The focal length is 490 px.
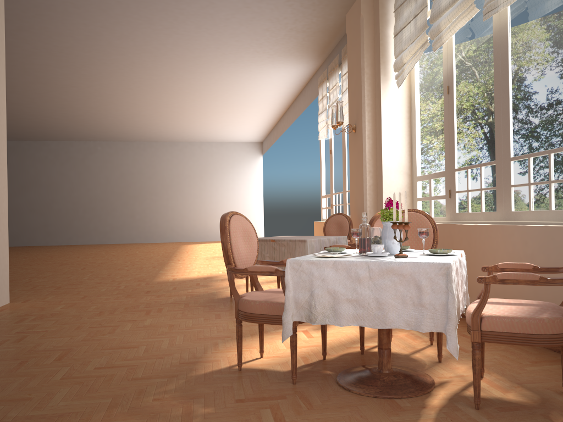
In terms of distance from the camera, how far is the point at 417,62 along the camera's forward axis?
536 cm

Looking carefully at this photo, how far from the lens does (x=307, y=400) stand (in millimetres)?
2347

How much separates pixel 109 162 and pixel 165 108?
21.3 feet

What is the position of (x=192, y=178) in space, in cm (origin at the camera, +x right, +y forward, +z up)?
(-357, 1949, 155)

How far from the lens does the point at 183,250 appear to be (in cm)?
1395

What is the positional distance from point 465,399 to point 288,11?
645 cm

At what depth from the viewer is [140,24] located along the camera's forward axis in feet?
25.4

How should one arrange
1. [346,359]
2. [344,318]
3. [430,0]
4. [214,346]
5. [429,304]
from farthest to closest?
[430,0] → [214,346] → [346,359] → [344,318] → [429,304]

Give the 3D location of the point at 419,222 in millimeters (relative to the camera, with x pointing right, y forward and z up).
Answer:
(957, 3388, -41)

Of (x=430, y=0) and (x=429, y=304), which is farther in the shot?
(x=430, y=0)

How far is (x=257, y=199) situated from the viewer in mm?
19900

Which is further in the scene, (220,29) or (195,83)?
(195,83)

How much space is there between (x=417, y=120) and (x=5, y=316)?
4.63 m

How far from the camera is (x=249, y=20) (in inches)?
301

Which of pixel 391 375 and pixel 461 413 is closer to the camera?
pixel 461 413

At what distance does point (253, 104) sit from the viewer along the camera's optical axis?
13325 millimetres

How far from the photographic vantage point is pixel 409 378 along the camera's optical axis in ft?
8.27

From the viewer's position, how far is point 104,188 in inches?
747

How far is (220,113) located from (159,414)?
12.8m

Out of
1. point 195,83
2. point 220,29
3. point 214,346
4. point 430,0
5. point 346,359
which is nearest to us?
point 346,359

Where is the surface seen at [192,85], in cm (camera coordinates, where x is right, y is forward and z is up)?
(-208, 1135, 305)

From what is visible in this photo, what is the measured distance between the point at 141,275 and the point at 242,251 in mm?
5452

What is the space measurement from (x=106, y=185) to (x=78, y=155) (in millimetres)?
1552
